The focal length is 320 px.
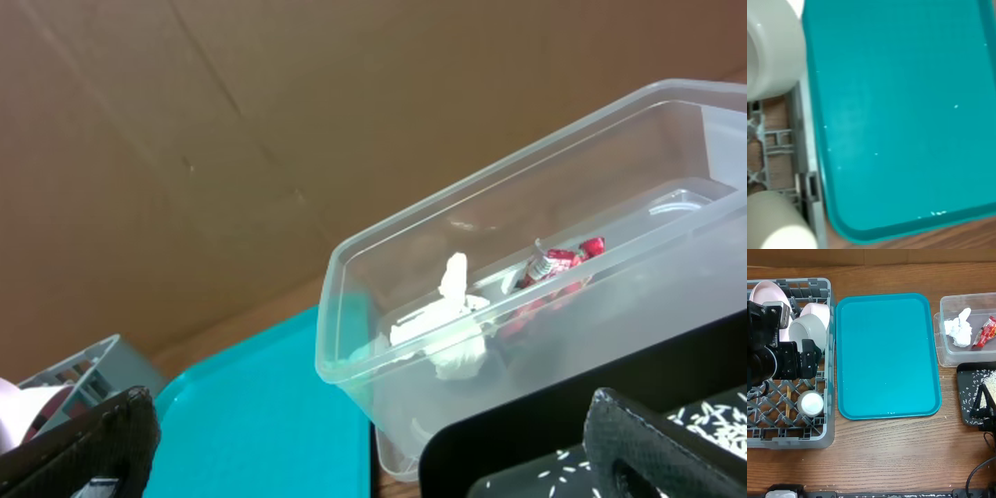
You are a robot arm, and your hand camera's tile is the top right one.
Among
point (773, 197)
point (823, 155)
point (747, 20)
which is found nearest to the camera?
point (747, 20)

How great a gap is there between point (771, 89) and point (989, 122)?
0.338m

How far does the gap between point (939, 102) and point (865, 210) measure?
186 mm

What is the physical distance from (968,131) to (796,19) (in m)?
0.303

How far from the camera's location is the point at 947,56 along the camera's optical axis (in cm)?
49.2

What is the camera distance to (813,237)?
0.291 metres

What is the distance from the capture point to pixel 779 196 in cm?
33.7

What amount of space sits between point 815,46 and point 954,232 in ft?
1.050

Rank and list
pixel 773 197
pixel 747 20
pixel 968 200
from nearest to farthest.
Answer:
pixel 747 20, pixel 773 197, pixel 968 200

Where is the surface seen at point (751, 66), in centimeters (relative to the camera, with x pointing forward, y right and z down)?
(27.1, -10.4, -5.0)

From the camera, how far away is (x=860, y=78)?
0.444m

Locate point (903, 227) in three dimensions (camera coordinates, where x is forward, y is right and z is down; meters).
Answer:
(0.423, 0.042, 0.136)

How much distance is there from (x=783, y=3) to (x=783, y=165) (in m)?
0.196

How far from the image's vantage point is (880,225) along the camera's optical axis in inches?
16.50

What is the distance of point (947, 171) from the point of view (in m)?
0.462

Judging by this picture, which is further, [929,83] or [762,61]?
[929,83]

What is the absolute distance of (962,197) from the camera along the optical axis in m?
0.462

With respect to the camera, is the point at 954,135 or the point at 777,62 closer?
the point at 777,62

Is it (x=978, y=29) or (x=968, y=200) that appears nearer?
(x=968, y=200)

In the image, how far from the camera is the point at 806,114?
314 mm

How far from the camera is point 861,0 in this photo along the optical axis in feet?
1.523

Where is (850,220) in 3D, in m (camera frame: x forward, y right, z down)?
(0.409, -0.028, 0.123)

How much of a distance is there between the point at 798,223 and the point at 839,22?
285 millimetres
